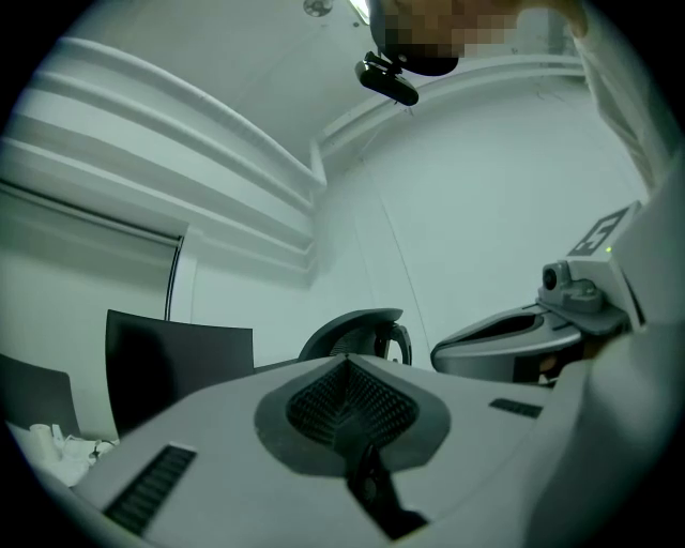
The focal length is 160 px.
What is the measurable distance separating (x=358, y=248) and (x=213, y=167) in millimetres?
1154

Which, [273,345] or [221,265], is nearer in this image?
[221,265]

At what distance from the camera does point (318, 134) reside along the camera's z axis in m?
1.285

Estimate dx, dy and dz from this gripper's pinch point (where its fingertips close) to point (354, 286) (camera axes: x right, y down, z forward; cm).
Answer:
(8.5, 3.0, 114.0)

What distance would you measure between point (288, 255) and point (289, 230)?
0.200 m

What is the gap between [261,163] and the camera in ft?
3.637

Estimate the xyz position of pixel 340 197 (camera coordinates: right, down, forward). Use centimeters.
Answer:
(-2.0, -77.8, 150.8)

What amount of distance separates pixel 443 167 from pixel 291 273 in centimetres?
145.1

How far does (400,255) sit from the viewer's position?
108.2cm

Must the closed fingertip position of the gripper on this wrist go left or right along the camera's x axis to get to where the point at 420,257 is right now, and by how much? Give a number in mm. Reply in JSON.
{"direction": "right", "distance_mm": 502}

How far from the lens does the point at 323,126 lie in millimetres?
1283

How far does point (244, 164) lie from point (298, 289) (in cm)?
94.3

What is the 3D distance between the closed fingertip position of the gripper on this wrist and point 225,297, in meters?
0.942

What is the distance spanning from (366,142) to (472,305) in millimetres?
1801

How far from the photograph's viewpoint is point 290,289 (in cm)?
121.6

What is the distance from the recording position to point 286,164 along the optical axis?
728 millimetres

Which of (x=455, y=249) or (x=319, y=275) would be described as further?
(x=319, y=275)

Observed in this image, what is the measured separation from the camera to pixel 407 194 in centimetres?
111.6

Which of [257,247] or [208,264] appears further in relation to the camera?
[257,247]

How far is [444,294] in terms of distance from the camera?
2.893ft

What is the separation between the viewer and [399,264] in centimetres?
107.7

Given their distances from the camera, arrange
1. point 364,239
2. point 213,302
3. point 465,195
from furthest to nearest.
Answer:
point 364,239, point 465,195, point 213,302

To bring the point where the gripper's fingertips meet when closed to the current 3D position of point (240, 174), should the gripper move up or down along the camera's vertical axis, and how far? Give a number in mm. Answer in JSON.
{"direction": "up", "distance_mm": 590}

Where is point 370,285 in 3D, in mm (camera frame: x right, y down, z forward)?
(206, 71, 1173)

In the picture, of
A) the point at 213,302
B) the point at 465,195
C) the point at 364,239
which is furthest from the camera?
the point at 364,239

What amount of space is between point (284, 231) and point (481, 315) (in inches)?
57.29

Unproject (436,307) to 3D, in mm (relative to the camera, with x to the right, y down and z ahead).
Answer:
(569, 196, 897)
